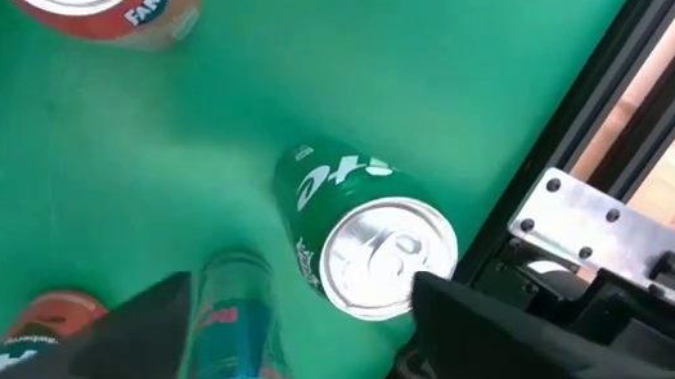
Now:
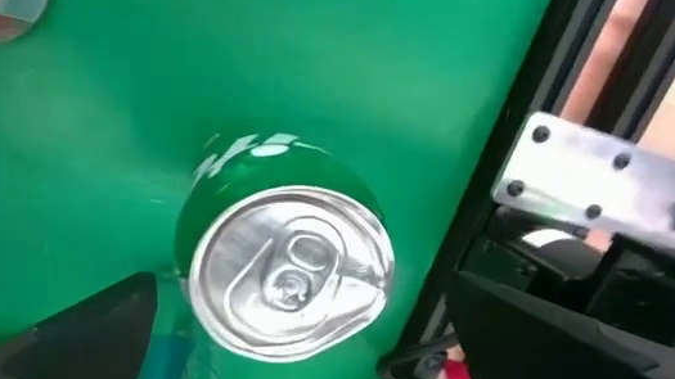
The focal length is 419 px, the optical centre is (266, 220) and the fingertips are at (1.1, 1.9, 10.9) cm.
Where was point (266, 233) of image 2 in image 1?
[378, 227]
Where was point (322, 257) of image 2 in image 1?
[413, 249]
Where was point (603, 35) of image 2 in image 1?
[611, 115]
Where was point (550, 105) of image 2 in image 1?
[563, 164]
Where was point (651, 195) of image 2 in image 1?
[632, 247]
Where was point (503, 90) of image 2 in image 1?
[527, 146]
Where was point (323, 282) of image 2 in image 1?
[408, 267]
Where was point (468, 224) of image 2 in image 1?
[485, 247]
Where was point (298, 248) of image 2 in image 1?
[399, 241]
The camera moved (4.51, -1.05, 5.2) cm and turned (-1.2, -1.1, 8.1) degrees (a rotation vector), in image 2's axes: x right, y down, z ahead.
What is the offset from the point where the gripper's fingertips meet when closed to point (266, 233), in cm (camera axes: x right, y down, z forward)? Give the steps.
In image 1: (378, 227)
Lens distortion: small
Without the rotation = (378, 227) rotated by (1.2, 1.1, -8.1) degrees = (386, 202)
Shift in x = 386 − 266 = 120 px
Pixels from centre = 386 − 266 = 120 px
Depth = (focal length × move right − pixels from centre × move ahead) / shift = (419 × 4.51 − 120 × 5.2) / 120 = (1889.69 − 624) / 120 = 1265.69 / 120 = 10.5 cm
Right of the camera = (x − centre x) × depth / focal length = (266 − 266) × 10.5 / 419 = 0.0 cm
Down from the camera = (y − centre y) × depth / focal length = (233 − 220) × 10.5 / 419 = 0.3 cm
From the fingertips = (right, down, depth) − fingertips = (0.0, 0.3, 10.5) − (1.1, 1.9, 10.9) = (-1.1, -1.6, -0.4) cm
If I closed now, would that point be between the fingertips? maybe
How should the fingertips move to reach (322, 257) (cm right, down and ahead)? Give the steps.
In image 1: (413, 249)
Lens distortion: small
Without the rotation = (413, 249) rotated by (1.2, 1.1, -8.1) degrees = (424, 219)
Shift in x = 424 − 322 = 102 px
Pixels from centre = 424 − 266 = 158 px
Depth = (focal length × move right − pixels from centre × move ahead) / shift = (419 × 4.51 − 158 × 5.2) / 102 = (1889.69 − 821.6) / 102 = 1068.09 / 102 = 10.5 cm
Right of the camera = (x − centre x) × depth / focal length = (322 − 266) × 10.5 / 419 = 1.4 cm
Down from the camera = (y − centre y) × depth / focal length = (257 − 220) × 10.5 / 419 = 0.9 cm
From the fingertips = (right, down, depth) − fingertips = (1.4, 0.9, 10.5) − (1.1, 1.9, 10.9) = (0.3, -1.0, -0.4) cm
If I closed now, would that point be between the fingertips? maybe
